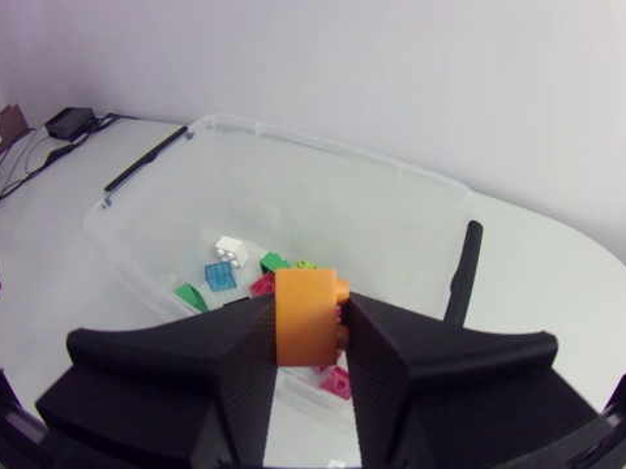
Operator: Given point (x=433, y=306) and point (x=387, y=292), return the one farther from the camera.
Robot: point (x=387, y=292)
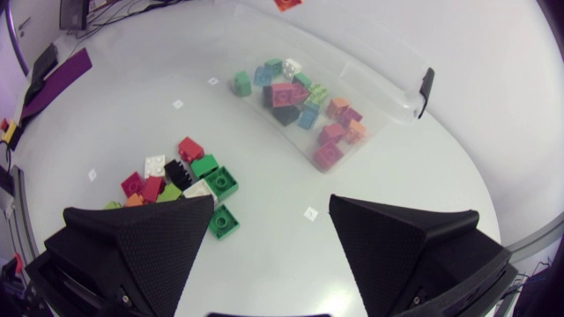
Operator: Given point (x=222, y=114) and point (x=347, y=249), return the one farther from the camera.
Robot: point (x=222, y=114)
